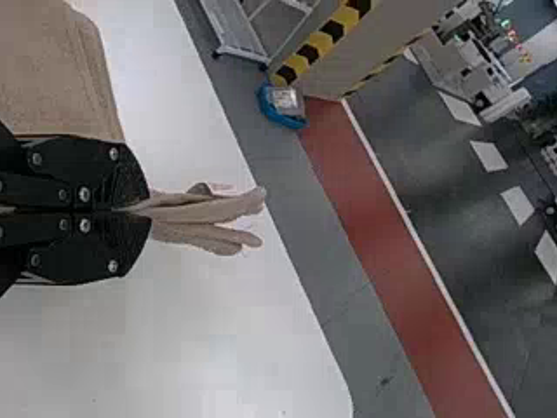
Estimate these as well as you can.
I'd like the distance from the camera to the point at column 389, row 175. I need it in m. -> 3.01 m
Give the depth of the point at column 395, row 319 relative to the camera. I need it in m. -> 2.10 m
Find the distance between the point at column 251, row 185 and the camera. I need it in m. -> 0.50 m
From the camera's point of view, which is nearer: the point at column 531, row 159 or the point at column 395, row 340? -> the point at column 395, row 340
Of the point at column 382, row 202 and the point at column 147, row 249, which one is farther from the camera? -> the point at column 382, row 202
